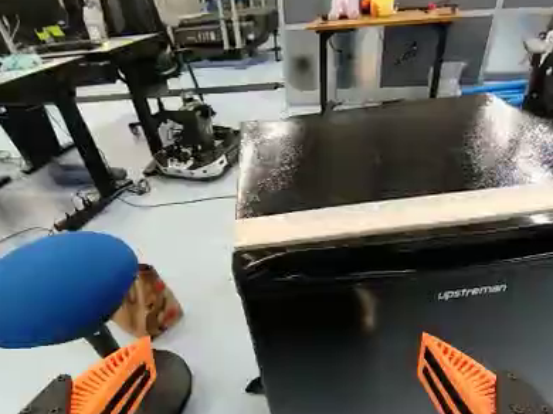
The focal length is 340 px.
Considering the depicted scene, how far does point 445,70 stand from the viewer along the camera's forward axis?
287.9 centimetres

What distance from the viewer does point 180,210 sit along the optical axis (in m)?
2.051

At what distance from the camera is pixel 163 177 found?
2.489 m

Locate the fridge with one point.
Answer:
[411, 357]

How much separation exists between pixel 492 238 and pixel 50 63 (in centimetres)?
189.5

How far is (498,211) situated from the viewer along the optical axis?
1.084 ft

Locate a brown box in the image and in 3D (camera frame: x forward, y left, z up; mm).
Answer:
(149,302), at (1136, 439, -330)

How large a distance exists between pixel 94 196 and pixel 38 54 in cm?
74.9

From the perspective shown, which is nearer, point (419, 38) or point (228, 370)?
point (228, 370)

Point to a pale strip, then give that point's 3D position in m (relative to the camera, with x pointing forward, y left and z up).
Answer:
[440, 213], at (0.339, -0.163, -0.007)

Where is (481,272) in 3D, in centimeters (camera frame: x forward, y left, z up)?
(31.2, -19.5, -6.2)

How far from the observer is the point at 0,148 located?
3656 millimetres

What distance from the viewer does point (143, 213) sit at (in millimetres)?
2074

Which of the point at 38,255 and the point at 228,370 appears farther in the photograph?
the point at 228,370

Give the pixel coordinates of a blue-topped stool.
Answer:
[54,288]

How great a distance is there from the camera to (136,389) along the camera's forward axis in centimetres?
15.3

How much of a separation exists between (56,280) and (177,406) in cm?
51.6

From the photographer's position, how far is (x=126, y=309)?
1200 mm

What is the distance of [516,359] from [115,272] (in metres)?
0.668

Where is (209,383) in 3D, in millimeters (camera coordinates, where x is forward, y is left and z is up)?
(1029, 223, -576)

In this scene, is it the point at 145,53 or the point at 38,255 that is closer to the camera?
the point at 38,255
